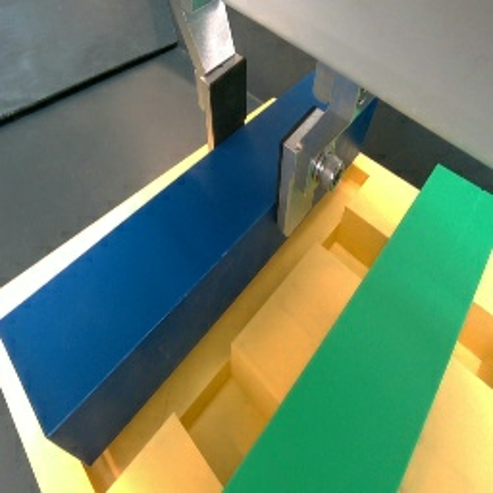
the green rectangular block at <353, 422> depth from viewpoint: 9.6 cm.
